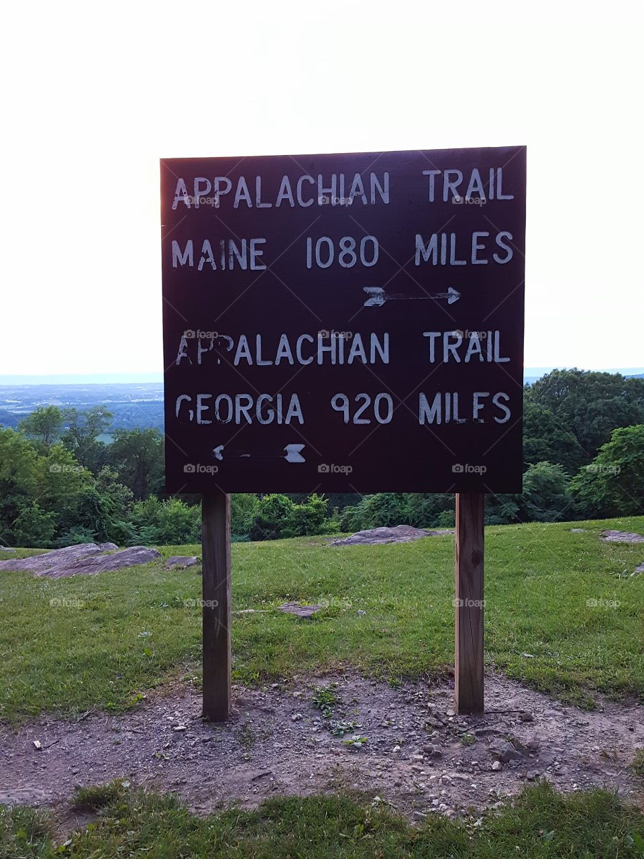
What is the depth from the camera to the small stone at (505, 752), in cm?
428.9
